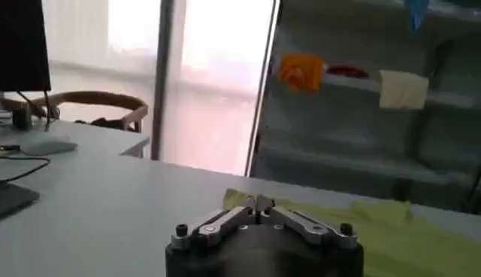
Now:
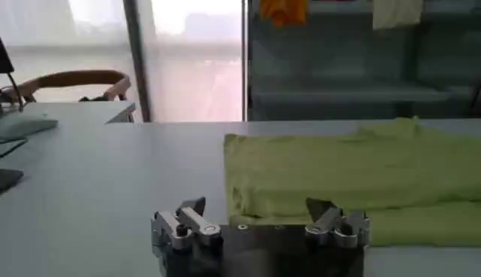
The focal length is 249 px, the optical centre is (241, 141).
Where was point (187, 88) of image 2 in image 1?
[199, 125]
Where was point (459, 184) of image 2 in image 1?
out of view
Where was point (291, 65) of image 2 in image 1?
[301, 123]
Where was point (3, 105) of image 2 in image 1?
[32, 118]
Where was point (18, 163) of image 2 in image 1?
[38, 184]
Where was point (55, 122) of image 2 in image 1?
[76, 146]
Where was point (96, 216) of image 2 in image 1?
[97, 252]
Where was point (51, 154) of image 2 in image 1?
[66, 178]
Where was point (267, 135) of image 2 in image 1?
[265, 196]
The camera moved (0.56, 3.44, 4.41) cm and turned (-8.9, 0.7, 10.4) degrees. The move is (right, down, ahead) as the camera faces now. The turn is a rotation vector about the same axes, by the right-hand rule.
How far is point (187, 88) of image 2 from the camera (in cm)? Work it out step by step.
Same point in image 1: (199, 125)
Lens distortion: small
Without the rotation = (199, 125) rotated by (8.9, -0.7, -10.4) degrees = (189, 94)
Parallax in y = 94 - 88 = 6 px, too small to triangulate
Depth: about 165.6 cm
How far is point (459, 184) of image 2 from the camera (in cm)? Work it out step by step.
Same point in image 1: out of view, so can't triangulate
Depth: about 33.5 cm
